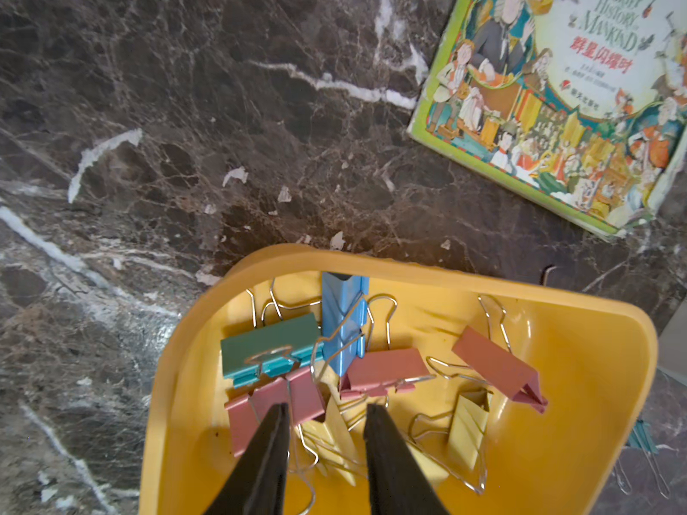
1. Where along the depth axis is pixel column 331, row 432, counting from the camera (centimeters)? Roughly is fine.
17 cm.
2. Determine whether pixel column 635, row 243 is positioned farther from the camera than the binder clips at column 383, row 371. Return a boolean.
True
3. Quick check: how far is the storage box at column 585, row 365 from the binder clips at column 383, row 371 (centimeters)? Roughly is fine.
13 cm.
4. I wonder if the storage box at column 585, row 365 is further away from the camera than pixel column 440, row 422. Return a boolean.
False
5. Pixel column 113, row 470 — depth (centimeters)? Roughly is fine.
15 cm.
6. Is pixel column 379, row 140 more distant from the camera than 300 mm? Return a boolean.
False
